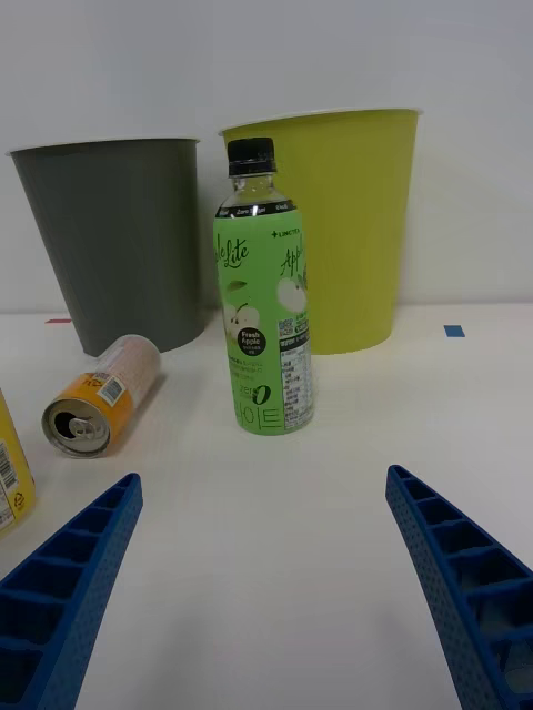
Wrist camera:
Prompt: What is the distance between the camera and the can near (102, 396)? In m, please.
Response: About 0.322 m.

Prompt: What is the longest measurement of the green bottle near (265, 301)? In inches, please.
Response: I make the green bottle near (265, 301) about 8.2 in.

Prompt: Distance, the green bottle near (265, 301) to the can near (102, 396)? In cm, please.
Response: I'd say 14.1 cm.

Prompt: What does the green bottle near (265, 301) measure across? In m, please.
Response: Roughly 0.059 m.

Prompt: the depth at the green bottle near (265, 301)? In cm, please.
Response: Its depth is about 29.0 cm.

